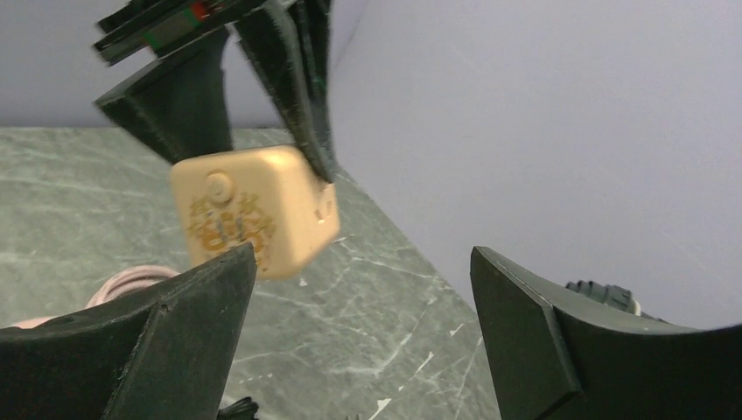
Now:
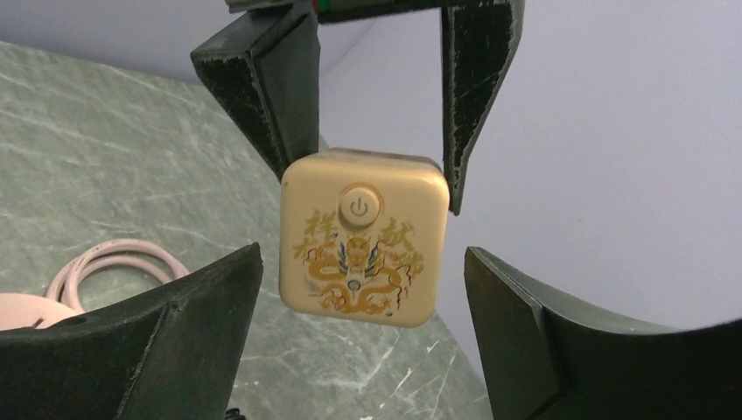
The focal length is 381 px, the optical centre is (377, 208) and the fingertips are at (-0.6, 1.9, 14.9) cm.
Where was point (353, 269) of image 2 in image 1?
[230, 238]
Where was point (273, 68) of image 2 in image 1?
[158, 99]
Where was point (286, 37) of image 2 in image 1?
[171, 73]
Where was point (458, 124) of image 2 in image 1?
[286, 108]
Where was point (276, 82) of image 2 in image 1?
[163, 109]
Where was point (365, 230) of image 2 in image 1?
[228, 206]
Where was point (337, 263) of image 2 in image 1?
[218, 235]
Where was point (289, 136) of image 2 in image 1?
[188, 146]
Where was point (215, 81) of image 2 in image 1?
[117, 118]
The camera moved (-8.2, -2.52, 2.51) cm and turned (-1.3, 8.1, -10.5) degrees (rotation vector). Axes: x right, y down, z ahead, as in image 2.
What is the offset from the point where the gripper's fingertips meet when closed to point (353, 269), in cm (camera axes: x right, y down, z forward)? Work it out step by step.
Match in image 1: (230, 238)
Lens distortion: small
Corrected for the turn = (230, 238) rotated by (1.3, -8.1, 10.5) degrees = (162, 197)
Disparity in x = 162 - 353 = -191 px
Pixels from centre = 162 - 377 = -215 px
Depth = (focal length · move right - pixels from centre · move ahead) / disparity = (381 · (-8.2) - (-215) · 2.51) / (-191) = (-3124.2 - (-539.65)) / (-191) = -2584.55 / (-191) = 13.5 cm
Right of the camera = (x - centre x) · depth / focal length = (353 - 377) · 13.5 / 381 = -0.9 cm
Down from the camera = (y - centre y) · depth / focal length = (269 - 208) · 13.5 / 381 = 2.2 cm
From the fingertips = (right, down, depth) - fingertips = (-0.9, 2.2, 13.5) - (-0.6, 1.9, 14.9) = (-0.3, 0.3, -1.4) cm
Between the fingers? yes
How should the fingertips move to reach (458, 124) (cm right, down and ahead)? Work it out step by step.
Match in image 1: (286, 108)
Lens distortion: small
Corrected for the turn = (286, 108) rotated by (1.3, -8.1, 10.5) degrees = (248, 74)
Disparity in x = 248 - 458 = -210 px
Pixels from centre = 248 - 377 = -129 px
Depth = (focal length · move right - pixels from centre · move ahead) / disparity = (381 · (-8.2) - (-129) · 2.51) / (-210) = (-3124.2 - (-323.79)) / (-210) = -2800.41 / (-210) = 13.3 cm
Right of the camera = (x - centre x) · depth / focal length = (458 - 377) · 13.3 / 381 = 2.8 cm
Down from the camera = (y - centre y) · depth / focal length = (124 - 208) · 13.3 / 381 = -2.9 cm
From the fingertips = (right, down, depth) - fingertips = (2.8, -2.9, 13.3) - (-0.6, 1.9, 14.9) = (3.4, -4.8, -1.6) cm
Between the fingers? no
